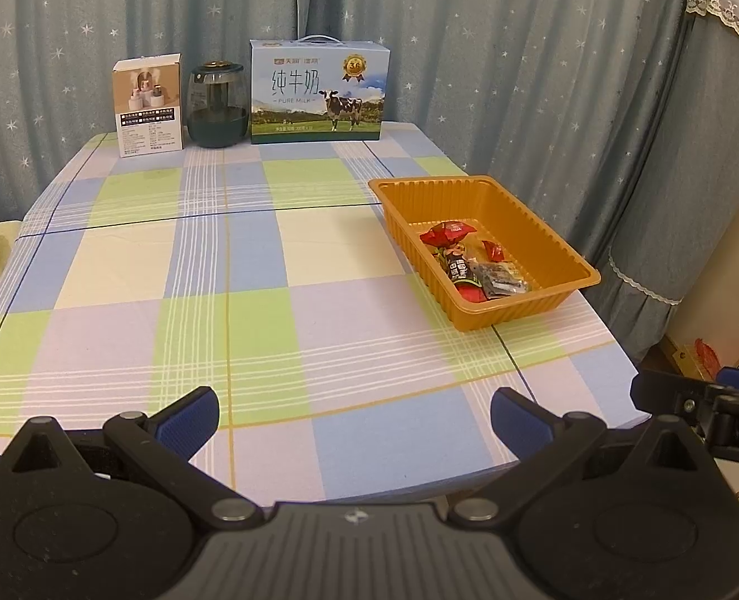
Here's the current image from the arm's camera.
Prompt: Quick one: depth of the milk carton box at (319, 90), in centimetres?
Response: 73.7 cm.

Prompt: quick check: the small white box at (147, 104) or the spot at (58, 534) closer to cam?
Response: The spot at (58, 534).

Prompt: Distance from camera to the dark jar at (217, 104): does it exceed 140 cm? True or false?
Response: False.

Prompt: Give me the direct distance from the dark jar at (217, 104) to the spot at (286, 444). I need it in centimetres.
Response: 65.4 cm.

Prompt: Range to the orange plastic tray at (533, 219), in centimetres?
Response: 54.2 cm.

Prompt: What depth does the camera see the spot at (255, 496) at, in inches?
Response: 11.4 in.

